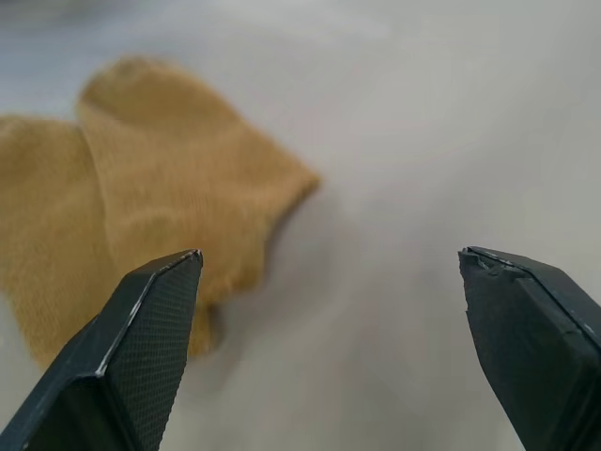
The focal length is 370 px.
Looking at the spot at column 182, row 340 and the sock at pixel column 142, row 188, the one further back is the sock at pixel column 142, row 188.
In camera coordinates, the spot at column 94, row 253 has a depth of 141mm.
Relative to the spot at column 470, row 254, the spot at column 100, row 90 is further back by 97mm.
Between the spot at column 238, row 374 and the spot at column 223, row 94, the object deeper in the scene is the spot at column 223, row 94.
distance from the spot at column 223, row 94 to the sock at pixel column 142, row 188 is roughly 90mm
From the lens, the spot at column 40, row 192 is about 160mm away.
A straight line from the spot at column 40, row 192 to the spot at column 238, row 374 would be 118mm long.
The vector from the spot at column 100, row 90 to the spot at column 182, row 340 has a length of 162mm.
